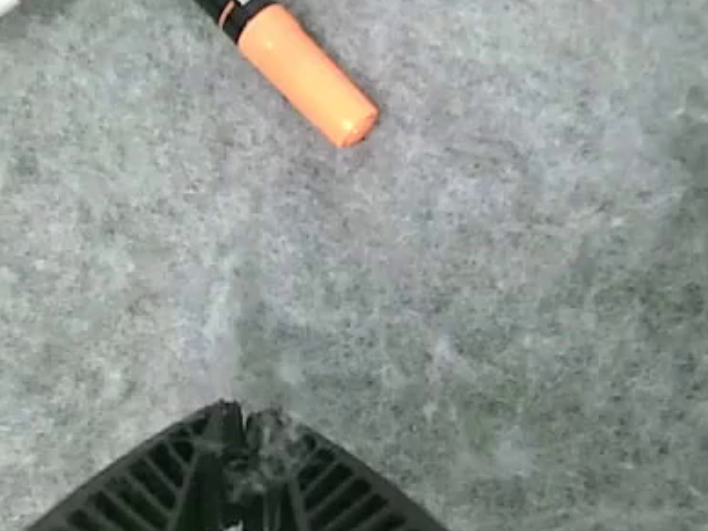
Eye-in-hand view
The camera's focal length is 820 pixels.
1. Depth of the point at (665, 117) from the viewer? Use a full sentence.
Along the camera's viewing axis, the point at (665, 117) is 149 mm out.
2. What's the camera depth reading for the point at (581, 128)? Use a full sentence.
Relative to the camera, the point at (581, 128) sits at a depth of 148 mm.
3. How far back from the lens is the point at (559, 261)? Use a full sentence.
The point at (559, 261) has a depth from the camera of 143 mm.
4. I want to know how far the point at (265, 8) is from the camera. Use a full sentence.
From the look of it, the point at (265, 8) is 142 mm from the camera.
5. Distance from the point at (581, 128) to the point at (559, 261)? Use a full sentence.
The point at (559, 261) and the point at (581, 128) sit about 24 mm from each other.
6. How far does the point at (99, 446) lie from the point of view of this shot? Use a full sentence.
From the lens, the point at (99, 446) is about 136 mm away.
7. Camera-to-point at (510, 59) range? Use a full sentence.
The depth of the point at (510, 59) is 150 mm.
